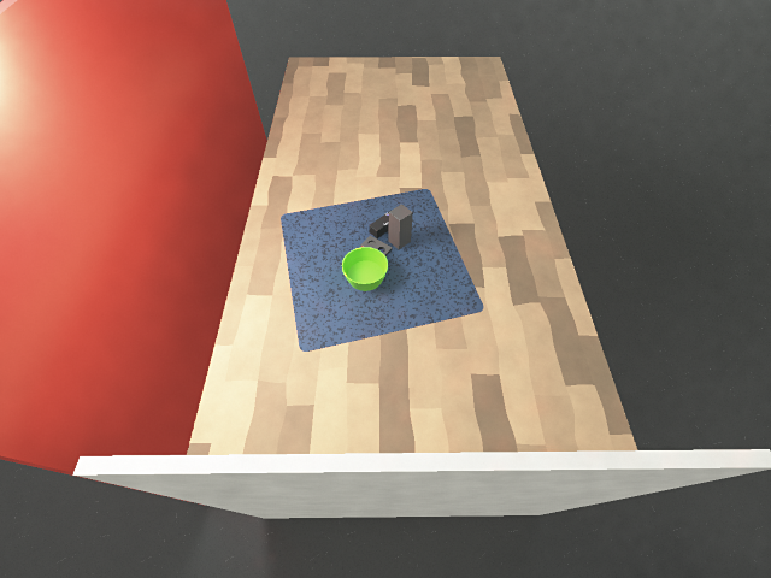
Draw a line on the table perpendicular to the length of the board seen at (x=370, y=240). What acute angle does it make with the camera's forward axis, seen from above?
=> 36 degrees
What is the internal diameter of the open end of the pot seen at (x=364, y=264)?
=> 9.7 cm
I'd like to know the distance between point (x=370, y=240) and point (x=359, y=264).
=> 7.7 cm
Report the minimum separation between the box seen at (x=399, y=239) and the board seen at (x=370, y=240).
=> 1.1 cm
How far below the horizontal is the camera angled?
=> 56 degrees
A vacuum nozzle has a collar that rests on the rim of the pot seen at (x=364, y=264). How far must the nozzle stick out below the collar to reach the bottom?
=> 3.6 cm
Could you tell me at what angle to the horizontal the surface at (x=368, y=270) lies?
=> 0 degrees
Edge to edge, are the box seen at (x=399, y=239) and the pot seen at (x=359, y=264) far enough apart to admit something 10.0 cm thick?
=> No
